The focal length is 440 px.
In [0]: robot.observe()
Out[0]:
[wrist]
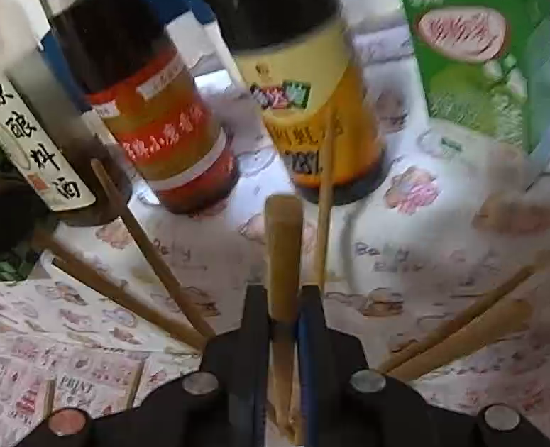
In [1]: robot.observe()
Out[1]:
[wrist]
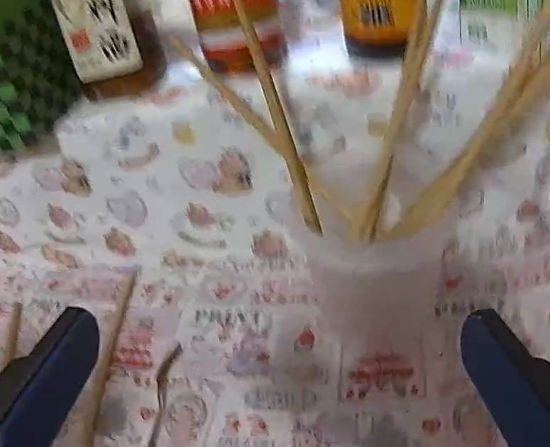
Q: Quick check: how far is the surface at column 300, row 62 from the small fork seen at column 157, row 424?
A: roughly 258 mm
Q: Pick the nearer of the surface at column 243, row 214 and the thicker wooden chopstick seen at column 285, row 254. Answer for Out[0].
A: the thicker wooden chopstick seen at column 285, row 254
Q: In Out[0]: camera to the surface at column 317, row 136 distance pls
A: roughly 203 mm
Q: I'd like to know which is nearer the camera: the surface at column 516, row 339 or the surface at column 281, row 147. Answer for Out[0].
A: the surface at column 281, row 147
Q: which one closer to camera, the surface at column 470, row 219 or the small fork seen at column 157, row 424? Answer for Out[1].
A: the small fork seen at column 157, row 424
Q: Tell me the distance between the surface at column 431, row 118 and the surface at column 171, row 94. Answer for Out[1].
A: roughly 176 mm
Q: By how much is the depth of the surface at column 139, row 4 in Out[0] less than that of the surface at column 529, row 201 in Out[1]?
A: 91 mm
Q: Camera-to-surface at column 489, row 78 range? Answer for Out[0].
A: roughly 167 mm
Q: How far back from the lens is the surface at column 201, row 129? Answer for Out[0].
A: roughly 255 mm
